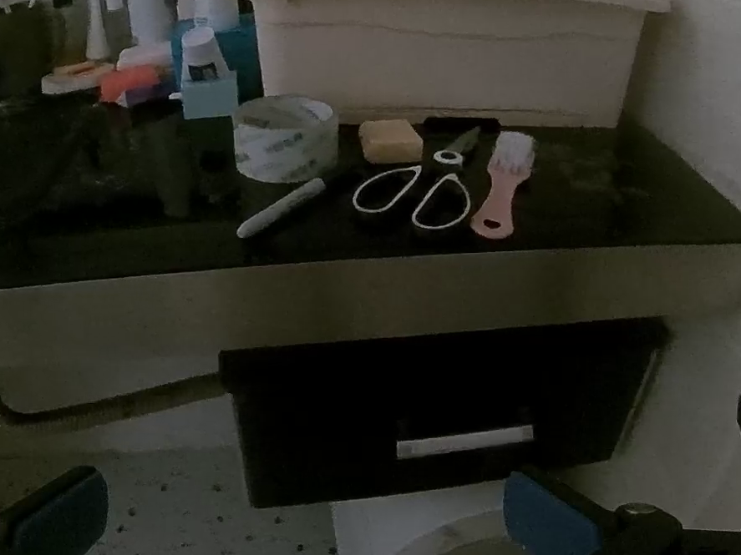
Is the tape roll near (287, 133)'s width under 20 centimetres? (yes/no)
yes
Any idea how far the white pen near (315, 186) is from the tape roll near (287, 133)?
4.6 centimetres
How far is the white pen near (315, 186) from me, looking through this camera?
43.1 centimetres
